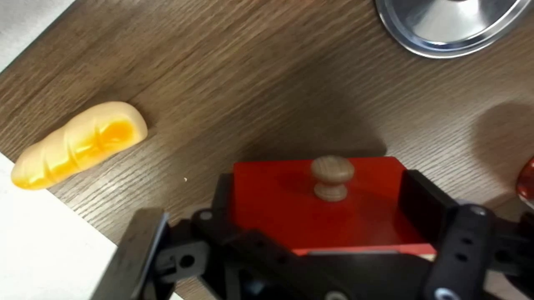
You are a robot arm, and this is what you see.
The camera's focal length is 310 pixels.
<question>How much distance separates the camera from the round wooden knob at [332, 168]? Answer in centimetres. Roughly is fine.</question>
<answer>Somewhere near 17 centimetres.</answer>
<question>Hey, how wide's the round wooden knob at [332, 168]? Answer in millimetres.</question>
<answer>Close to 19 millimetres.</answer>
